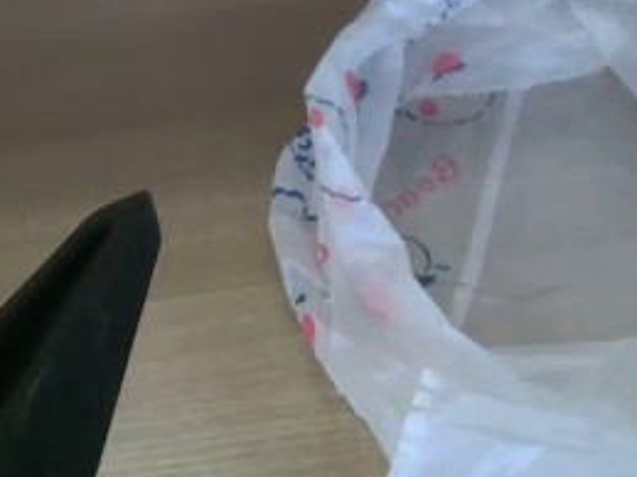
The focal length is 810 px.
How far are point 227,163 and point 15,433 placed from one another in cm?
39.3

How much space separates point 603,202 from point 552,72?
9.4 centimetres

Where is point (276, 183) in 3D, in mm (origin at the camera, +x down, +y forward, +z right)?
(-29, 434, -21)

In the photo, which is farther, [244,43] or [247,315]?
[244,43]

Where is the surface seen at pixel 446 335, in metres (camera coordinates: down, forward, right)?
(0.039, 0.321, 0.052)

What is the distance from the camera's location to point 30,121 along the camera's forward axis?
0.497 metres

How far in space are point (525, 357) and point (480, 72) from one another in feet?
0.625

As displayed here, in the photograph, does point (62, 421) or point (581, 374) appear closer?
point (62, 421)

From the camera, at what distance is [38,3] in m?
0.550

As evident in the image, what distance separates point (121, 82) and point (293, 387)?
230 millimetres

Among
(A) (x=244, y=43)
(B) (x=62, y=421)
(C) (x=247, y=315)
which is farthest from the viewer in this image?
(A) (x=244, y=43)

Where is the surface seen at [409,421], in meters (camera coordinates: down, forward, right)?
(0.067, 0.293, 0.034)

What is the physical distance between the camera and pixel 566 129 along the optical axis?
468mm

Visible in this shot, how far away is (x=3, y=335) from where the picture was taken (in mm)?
95

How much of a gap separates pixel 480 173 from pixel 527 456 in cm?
20.5

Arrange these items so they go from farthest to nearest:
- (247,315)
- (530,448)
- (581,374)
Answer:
(247,315)
(581,374)
(530,448)

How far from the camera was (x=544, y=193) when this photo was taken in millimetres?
446

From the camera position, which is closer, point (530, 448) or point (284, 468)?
point (530, 448)

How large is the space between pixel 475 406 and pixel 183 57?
0.318m

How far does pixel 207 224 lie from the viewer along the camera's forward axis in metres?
0.451

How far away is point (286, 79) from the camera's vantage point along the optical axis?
50.4cm

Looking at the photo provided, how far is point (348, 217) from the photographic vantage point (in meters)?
0.355

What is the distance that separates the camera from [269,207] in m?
0.426
